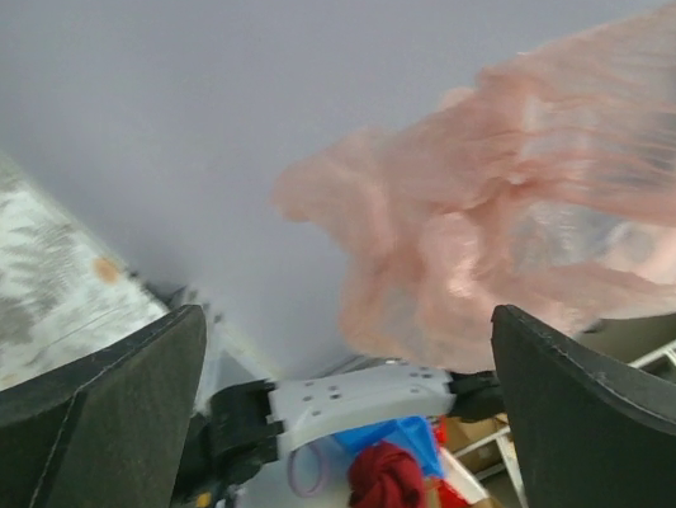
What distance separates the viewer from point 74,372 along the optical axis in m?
0.096

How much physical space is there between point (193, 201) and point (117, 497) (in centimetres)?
72.3

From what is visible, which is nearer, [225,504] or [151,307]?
[225,504]

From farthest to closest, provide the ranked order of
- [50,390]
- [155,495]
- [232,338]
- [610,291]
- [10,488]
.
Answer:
[232,338] → [610,291] → [155,495] → [50,390] → [10,488]

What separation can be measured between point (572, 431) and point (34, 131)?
0.777 meters

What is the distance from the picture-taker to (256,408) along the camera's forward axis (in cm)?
56.4

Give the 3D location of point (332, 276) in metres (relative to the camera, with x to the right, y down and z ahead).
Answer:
(-0.007, 0.035, 0.885)

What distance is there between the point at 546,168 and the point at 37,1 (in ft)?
2.108

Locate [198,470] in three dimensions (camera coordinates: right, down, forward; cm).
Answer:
(-14.4, 22.4, 57.5)

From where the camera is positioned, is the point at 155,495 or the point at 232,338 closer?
the point at 155,495

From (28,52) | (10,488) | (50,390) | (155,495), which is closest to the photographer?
(10,488)

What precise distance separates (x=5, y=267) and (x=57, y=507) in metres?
0.590

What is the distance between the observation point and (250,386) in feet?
1.897

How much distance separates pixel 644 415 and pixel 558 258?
19.7cm

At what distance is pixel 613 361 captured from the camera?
99mm

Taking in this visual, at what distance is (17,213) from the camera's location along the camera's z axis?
0.633m

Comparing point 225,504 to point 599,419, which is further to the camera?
point 225,504

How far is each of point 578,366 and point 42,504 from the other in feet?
0.281

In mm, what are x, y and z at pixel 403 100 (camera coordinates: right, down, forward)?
(91, -209, 738)

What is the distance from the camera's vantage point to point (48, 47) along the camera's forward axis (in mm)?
660

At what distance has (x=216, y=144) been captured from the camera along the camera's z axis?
747mm

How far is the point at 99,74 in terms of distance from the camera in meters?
0.684

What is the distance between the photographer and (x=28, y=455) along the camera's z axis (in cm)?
6.9
